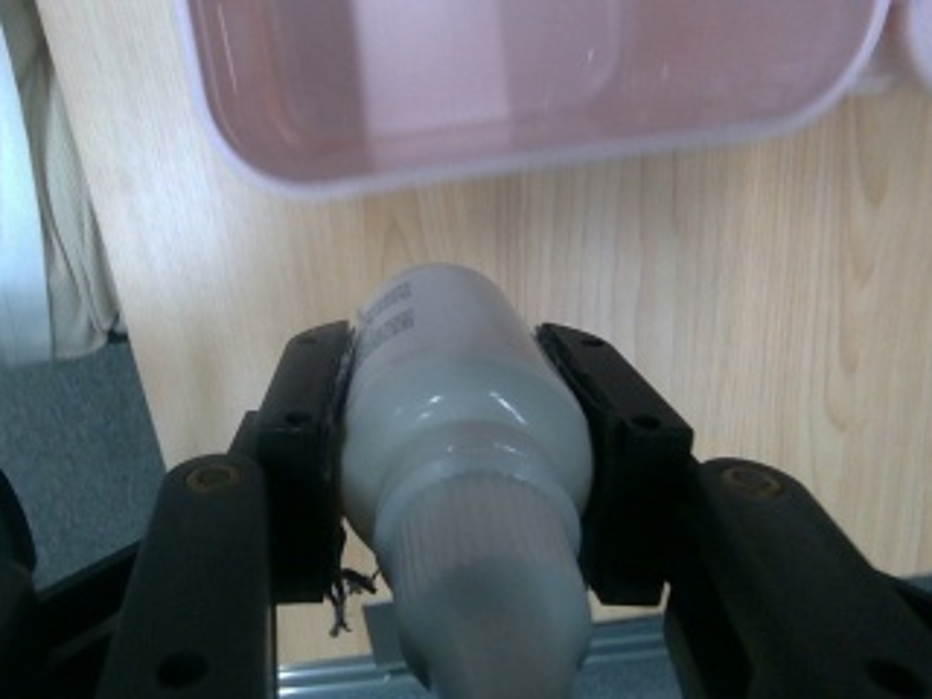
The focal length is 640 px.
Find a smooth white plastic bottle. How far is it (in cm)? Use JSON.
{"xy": [473, 455], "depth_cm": 6.8}
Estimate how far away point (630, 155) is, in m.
0.276
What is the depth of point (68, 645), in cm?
6.3
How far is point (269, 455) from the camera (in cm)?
7.6
